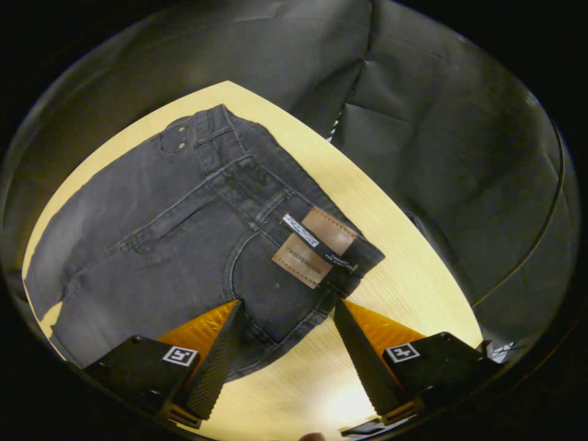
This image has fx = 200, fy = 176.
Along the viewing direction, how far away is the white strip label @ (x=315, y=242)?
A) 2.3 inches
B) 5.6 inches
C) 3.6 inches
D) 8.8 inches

B

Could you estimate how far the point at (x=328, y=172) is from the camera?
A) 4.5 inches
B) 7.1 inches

B

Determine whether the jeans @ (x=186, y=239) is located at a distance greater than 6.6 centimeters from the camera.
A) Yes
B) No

A

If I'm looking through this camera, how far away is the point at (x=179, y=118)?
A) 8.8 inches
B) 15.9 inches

A

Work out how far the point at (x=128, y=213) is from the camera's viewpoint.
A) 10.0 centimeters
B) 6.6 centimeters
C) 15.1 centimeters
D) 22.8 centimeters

C

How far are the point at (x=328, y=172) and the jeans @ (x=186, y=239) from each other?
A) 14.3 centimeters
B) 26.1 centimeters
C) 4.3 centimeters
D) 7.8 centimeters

A

